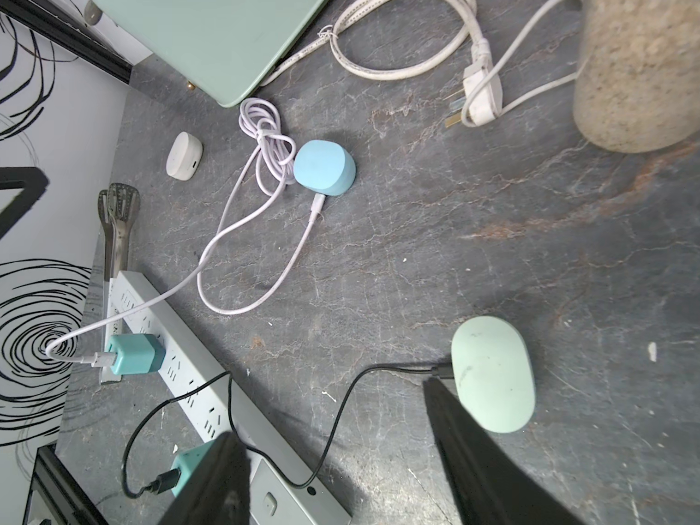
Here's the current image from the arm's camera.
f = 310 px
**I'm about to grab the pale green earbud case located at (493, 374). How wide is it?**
~4.5 centimeters

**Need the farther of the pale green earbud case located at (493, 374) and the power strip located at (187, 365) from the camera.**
the power strip

